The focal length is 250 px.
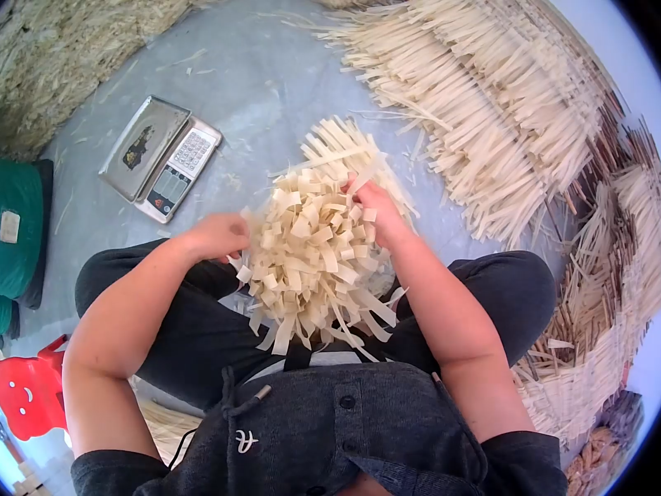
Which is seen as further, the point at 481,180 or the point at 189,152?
the point at 481,180

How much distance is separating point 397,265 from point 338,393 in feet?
0.678

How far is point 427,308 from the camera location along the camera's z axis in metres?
0.313

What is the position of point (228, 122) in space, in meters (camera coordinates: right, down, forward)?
(-0.330, -0.418, 0.716)

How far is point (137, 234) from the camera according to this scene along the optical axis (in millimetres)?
675

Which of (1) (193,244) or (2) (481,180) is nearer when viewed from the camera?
(1) (193,244)

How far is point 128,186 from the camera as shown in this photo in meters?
0.571

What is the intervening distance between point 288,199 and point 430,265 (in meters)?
0.209

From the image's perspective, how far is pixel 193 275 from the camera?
39.9cm

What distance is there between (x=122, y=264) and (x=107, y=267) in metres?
0.029

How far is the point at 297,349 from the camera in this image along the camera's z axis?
340mm

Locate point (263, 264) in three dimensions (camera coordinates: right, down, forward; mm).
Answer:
(-101, 25, 378)

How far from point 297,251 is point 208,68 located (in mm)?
883

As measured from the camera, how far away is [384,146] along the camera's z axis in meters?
0.776

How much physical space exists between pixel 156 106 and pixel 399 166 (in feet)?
2.724

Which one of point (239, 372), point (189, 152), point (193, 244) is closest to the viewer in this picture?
point (193, 244)

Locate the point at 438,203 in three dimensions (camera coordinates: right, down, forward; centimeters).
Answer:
(35.6, -14.2, 77.1)

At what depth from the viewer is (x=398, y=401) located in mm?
185

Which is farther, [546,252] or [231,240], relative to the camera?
[546,252]

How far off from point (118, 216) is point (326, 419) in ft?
3.051

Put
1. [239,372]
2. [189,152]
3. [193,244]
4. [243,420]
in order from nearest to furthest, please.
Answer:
[243,420]
[193,244]
[239,372]
[189,152]

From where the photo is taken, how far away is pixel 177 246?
10.06 inches

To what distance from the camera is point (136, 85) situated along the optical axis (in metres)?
0.684
